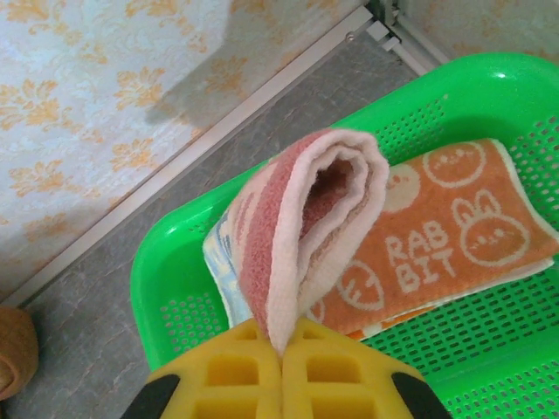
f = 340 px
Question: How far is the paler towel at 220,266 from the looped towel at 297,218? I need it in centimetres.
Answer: 23.4

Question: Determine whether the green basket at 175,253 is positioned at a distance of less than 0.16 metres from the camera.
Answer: no

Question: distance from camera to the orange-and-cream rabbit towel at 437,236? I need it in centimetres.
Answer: 29.1

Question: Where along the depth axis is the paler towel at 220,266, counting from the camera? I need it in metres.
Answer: 0.303

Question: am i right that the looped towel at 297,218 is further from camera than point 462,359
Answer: no

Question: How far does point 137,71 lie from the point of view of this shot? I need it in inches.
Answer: 12.3

